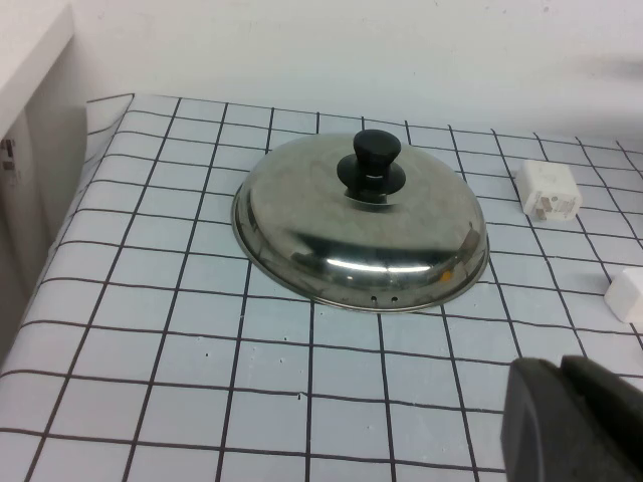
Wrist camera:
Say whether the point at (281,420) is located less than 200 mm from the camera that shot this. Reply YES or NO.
NO
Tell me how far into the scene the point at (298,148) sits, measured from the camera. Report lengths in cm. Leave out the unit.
52.4
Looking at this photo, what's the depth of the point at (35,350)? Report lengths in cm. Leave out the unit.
37.9
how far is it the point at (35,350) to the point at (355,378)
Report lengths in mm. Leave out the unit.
200
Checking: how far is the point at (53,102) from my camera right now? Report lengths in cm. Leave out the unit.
67.0
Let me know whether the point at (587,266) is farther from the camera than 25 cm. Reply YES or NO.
YES
